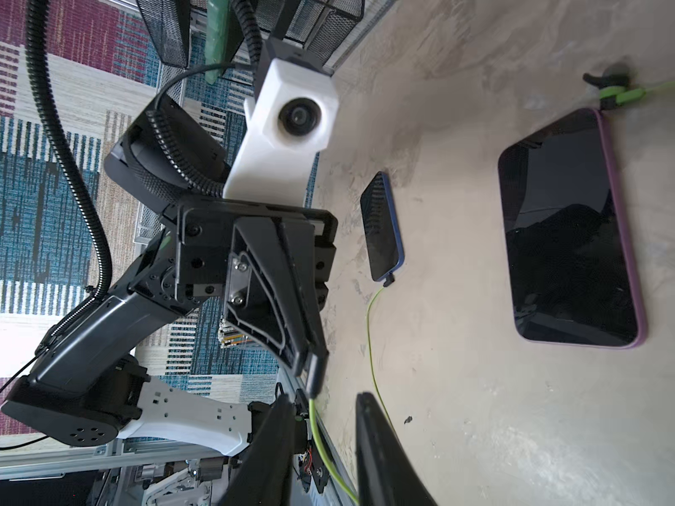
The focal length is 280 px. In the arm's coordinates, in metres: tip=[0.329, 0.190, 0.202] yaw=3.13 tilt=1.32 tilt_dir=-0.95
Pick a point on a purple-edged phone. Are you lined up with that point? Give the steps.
Purple-edged phone: pixel (572, 266)
Spot straight below the gripper: (630, 407)
Error right in the image ≈ 0.001 m
Error up in the image ≈ 0.079 m
Image right, in the arm's axes = (cos(yaw), sin(yaw)) = (cos(3.13), sin(3.13)) = (-1.000, 0.012)
Image up, in the arm's axes = (-sin(yaw), cos(yaw)) = (-0.012, -1.000)
Move = error right × image right + error up × image up = 0.001 × (-1.000, 0.012) + 0.079 × (-0.012, -1.000) = (-0.002, -0.079) m
New position = tip + move = (0.329, 0.190) + (-0.002, -0.079) = (0.327, 0.111) m
Distance to move = √((-0.002)² + (-0.079)²) = 0.079 m
Lined up (within 0.02 m)? 0.079 ≥ 0.02, so no
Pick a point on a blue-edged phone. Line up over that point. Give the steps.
Blue-edged phone: pixel (384, 241)
Spot straight below the gripper: (630, 407)
Error right in the image ≈ -0.206 m
Error up in the image ≈ 0.191 m
Image right, in the arm's axes = (cos(yaw), sin(yaw)) = (cos(3.13), sin(3.13)) = (-1.000, 0.012)
Image up, in the arm's axes = (-sin(yaw), cos(yaw)) = (-0.012, -1.000)
Move = error right × image right + error up × image up = -0.206 × (-1.000, 0.012) + 0.191 × (-0.012, -1.000) = (0.204, -0.193) m
New position = tip + move = (0.329, 0.190) + (0.204, -0.193) = (0.533, -0.003) m
Distance to move = √(0.204² + (-0.193)²) = 0.281 m
Lined up before the move (within 0.02 m)? 0.281 ≥ 0.02, so no
